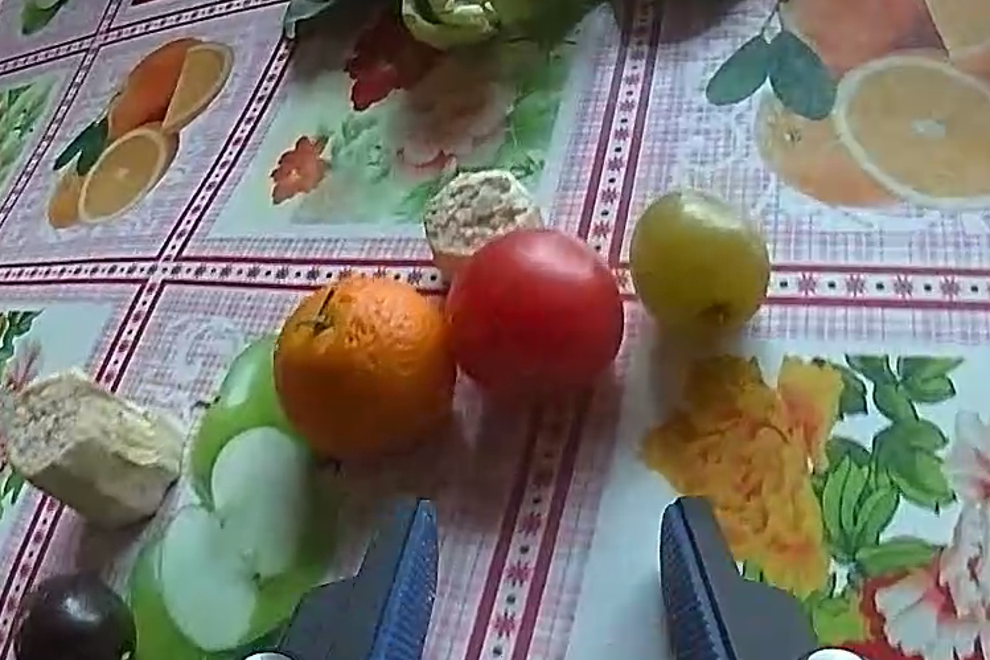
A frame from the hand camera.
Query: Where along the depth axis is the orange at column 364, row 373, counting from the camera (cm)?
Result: 13.9
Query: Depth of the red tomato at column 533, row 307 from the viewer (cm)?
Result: 13.7
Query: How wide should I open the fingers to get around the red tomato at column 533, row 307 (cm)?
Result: 3.1
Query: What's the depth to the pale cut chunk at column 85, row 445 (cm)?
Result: 14.1
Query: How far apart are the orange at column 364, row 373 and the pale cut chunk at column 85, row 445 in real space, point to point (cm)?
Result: 6.1
